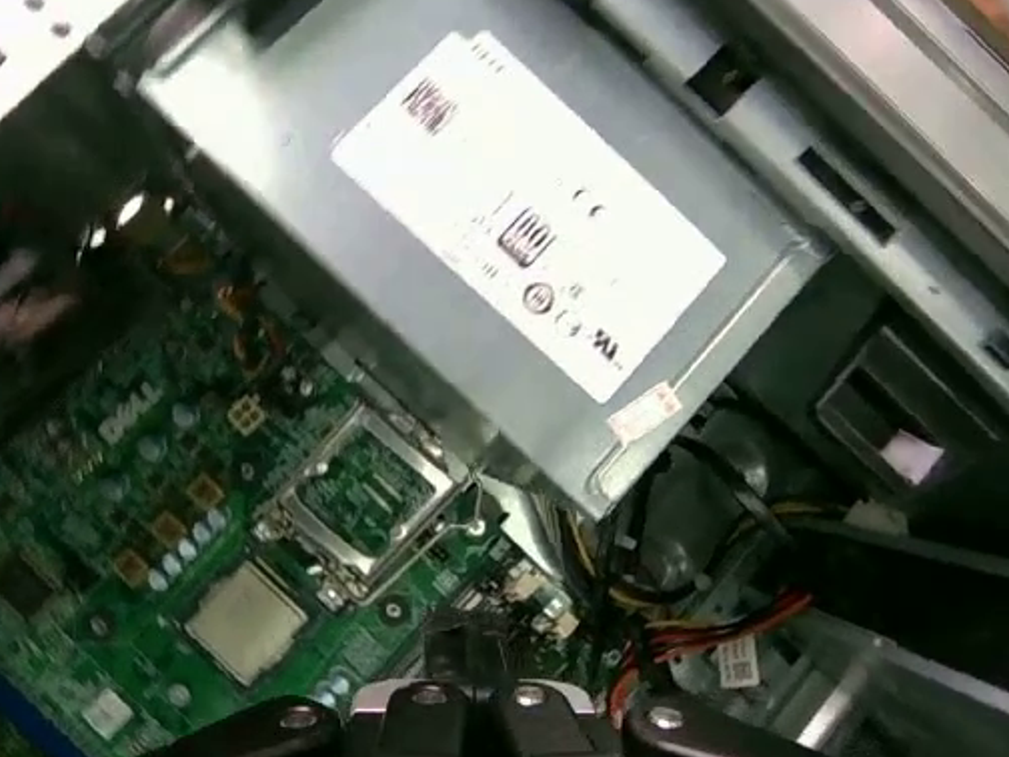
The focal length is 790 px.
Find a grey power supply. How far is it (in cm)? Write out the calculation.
Pixel: (479, 221)
Edge pixels: (298, 20), (698, 402)
Apparent span = sqrt((698 - 298)**2 + (402 - 20)**2) = 553 px
True span ~ 11.7 cm
Distance from the camera = focal length * true span / apparent span = 790 * 11.7 / 553 = 16.7 cm
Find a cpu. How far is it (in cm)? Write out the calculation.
Pixel: (249, 621)
Edge pixels: (213, 656), (285, 584)
Apparent span = sqrt((285 - 213)**2 + (656 - 584)**2) = 102 px
True span ~ 3.6 cm
Distance from the camera = focal length * true span / apparent span = 790 * 3.6 / 102 = 27.9 cm
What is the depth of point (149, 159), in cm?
24.7
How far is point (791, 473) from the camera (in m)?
0.321
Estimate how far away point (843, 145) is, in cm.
16.7
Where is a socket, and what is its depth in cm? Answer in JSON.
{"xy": [361, 505], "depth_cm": 29.8}
